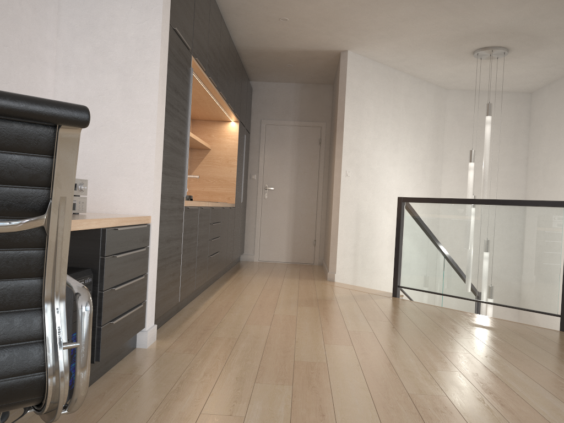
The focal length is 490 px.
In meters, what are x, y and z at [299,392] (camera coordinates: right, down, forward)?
(0.08, 0.82, 2.22)

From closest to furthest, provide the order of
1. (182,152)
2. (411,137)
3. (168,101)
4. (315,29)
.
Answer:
(168,101) < (182,152) < (315,29) < (411,137)

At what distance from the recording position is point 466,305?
5.90 m

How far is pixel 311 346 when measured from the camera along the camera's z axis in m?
2.98

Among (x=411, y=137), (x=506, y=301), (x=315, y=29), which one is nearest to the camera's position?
(x=506, y=301)

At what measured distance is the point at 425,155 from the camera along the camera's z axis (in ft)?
22.6

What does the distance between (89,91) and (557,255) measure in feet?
11.7

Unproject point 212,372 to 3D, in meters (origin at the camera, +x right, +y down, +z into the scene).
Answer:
(-0.35, 0.80, 2.42)

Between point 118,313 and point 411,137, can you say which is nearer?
point 118,313

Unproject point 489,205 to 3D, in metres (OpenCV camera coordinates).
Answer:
(1.79, -0.05, 4.22)

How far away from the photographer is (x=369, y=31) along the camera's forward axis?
5038mm

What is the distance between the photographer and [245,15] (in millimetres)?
4804

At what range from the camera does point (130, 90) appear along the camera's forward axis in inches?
109

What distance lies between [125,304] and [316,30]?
12.3ft

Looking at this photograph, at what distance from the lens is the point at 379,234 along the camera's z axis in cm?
623

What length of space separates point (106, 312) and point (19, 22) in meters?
1.50

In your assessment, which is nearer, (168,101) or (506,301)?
(168,101)

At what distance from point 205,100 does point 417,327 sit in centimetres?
298

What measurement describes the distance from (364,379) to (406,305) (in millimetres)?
2127

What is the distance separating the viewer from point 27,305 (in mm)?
895

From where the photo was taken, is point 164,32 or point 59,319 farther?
point 164,32

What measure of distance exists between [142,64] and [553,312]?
3.49 m

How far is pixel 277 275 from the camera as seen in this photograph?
19.6ft
